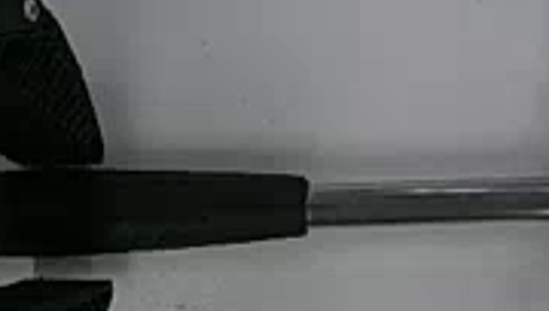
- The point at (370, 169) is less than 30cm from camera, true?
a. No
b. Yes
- b. Yes
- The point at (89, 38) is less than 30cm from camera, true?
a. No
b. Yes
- b. Yes
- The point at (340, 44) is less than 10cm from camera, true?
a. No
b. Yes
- a. No
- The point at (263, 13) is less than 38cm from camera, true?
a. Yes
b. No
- a. Yes
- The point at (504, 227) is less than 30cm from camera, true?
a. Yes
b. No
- a. Yes
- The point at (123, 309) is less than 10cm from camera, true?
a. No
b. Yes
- a. No
